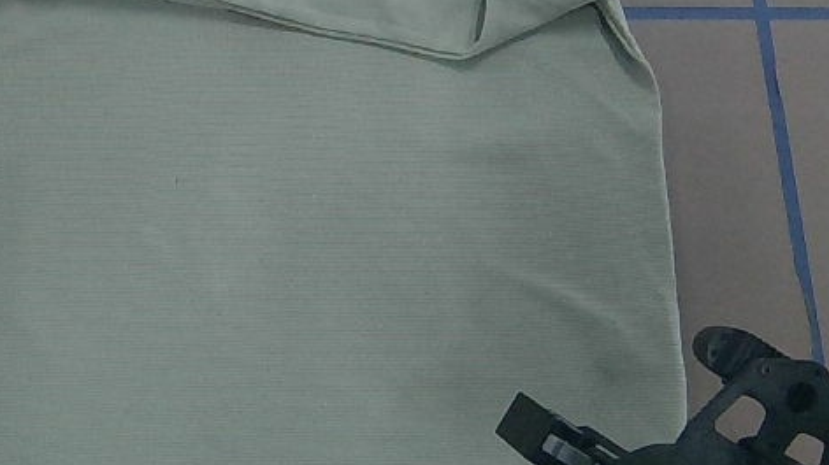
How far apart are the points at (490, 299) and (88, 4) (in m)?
0.354
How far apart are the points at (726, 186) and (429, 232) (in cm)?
21.2
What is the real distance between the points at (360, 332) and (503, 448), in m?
0.117
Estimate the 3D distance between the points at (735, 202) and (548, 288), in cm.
15.0
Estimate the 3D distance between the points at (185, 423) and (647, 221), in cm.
34.1
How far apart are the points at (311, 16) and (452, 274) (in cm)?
21.3
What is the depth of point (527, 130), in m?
0.861
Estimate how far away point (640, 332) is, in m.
0.809
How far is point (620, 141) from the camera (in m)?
0.861
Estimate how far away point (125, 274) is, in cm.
82.5
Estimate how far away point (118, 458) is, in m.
0.784
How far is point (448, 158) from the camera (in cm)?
85.4
